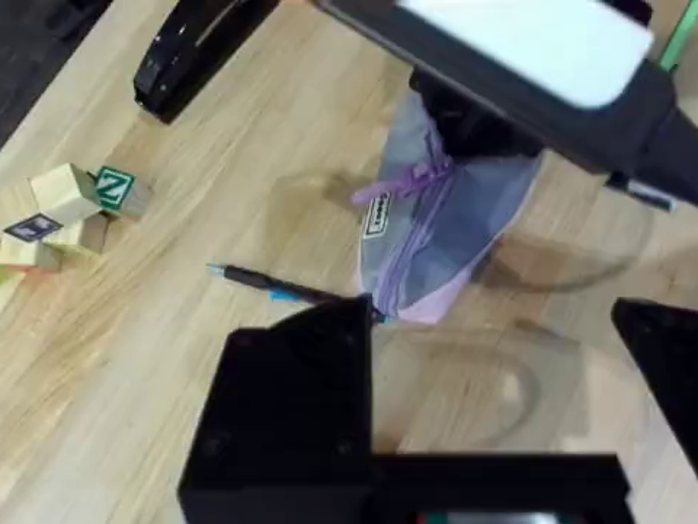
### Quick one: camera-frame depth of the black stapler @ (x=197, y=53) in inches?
Roughly 17.3 inches.

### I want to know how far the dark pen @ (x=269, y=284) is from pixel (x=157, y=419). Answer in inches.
Roughly 5.0 inches.

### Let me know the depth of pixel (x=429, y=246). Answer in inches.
Roughly 12.6 inches.

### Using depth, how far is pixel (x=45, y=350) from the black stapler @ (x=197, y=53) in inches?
Roughly 10.3 inches.

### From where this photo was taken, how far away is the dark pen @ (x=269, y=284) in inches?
Roughly 15.9 inches.

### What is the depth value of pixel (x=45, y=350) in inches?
Roughly 16.3 inches.

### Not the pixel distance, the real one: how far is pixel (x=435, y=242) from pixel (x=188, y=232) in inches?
Roughly 8.3 inches.

